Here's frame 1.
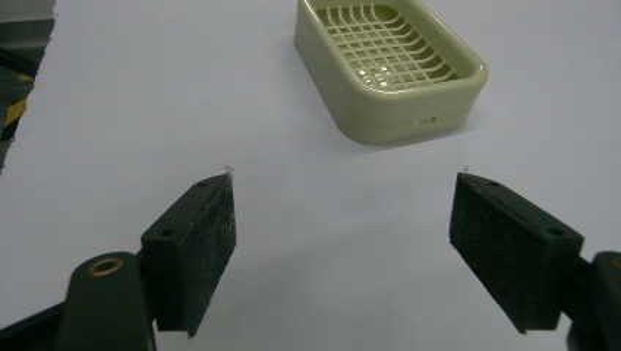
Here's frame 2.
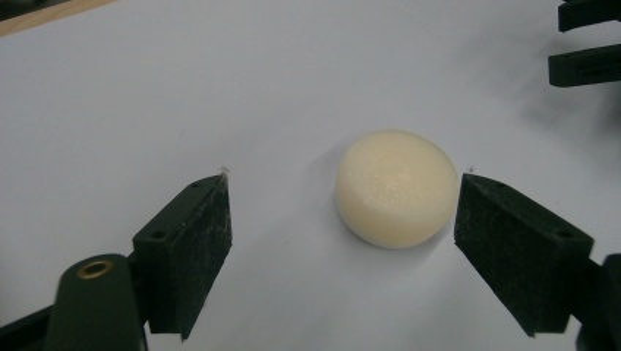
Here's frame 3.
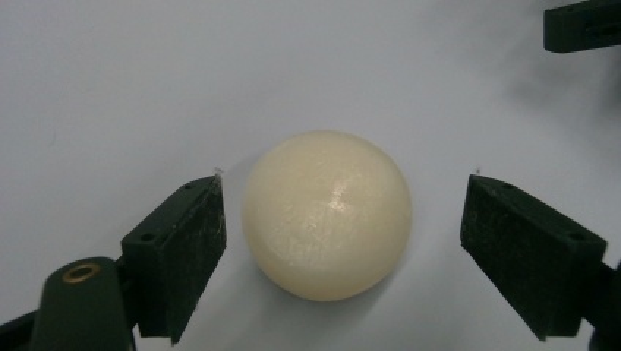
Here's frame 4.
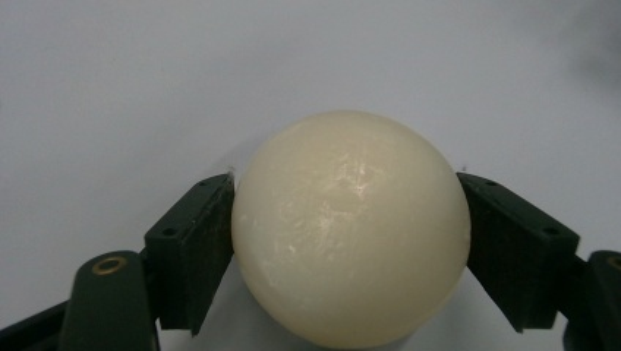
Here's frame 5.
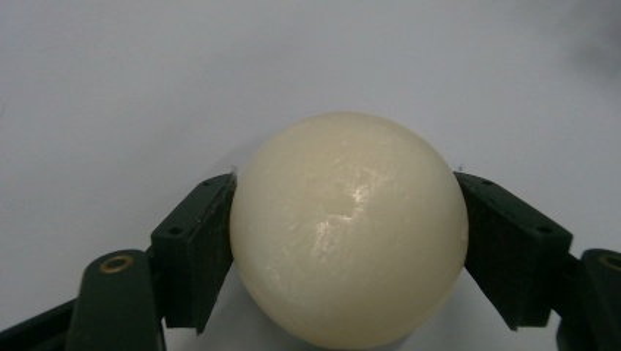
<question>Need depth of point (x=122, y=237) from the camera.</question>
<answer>About 11.2 centimeters.</answer>
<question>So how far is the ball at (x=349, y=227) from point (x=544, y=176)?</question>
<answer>About 10.4 centimeters.</answer>
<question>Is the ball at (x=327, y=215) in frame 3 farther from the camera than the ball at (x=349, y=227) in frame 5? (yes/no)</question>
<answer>Yes.</answer>
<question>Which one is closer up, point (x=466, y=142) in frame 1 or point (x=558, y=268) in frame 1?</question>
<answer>Point (x=558, y=268) in frame 1.</answer>
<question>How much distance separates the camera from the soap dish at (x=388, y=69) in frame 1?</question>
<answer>About 19.9 centimeters.</answer>
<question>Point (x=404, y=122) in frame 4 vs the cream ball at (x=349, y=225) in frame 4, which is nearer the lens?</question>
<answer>The cream ball at (x=349, y=225) in frame 4.</answer>
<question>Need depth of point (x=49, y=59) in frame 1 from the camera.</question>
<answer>About 20.5 centimeters.</answer>
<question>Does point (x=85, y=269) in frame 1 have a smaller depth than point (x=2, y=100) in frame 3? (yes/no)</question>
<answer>Yes.</answer>
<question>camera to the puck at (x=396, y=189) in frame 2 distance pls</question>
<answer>About 16.1 centimeters.</answer>
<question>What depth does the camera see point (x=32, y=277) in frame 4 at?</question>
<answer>About 10.3 centimeters.</answer>
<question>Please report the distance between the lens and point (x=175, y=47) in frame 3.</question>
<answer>About 20.1 centimeters.</answer>
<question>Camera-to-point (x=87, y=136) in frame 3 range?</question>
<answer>About 16.6 centimeters.</answer>
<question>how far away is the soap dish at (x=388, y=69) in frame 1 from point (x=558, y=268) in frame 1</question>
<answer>About 15.8 centimeters.</answer>
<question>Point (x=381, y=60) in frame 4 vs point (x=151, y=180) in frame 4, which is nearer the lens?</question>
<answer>Point (x=151, y=180) in frame 4.</answer>
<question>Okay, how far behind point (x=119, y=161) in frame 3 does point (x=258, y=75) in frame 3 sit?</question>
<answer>About 3.3 centimeters.</answer>
